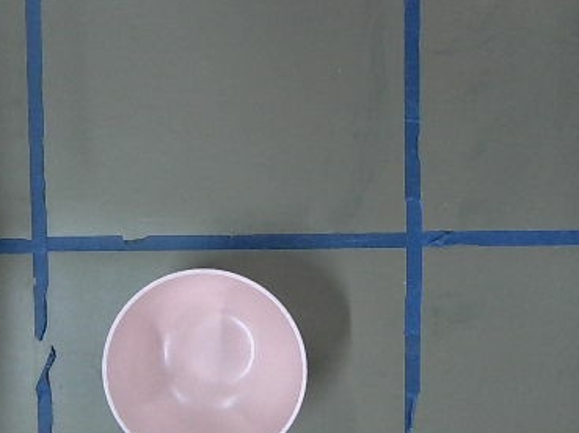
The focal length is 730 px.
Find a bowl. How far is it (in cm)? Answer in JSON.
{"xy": [204, 369], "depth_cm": 47.3}
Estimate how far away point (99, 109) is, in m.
0.465
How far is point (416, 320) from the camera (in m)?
0.472
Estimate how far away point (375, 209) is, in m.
0.468
